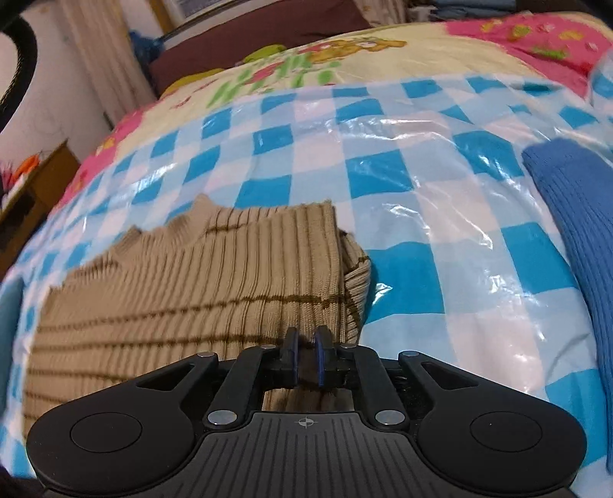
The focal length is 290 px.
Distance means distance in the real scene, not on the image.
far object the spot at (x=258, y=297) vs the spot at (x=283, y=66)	The spot at (x=283, y=66).
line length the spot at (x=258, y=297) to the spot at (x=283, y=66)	694 millimeters.
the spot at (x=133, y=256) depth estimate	265 millimeters.
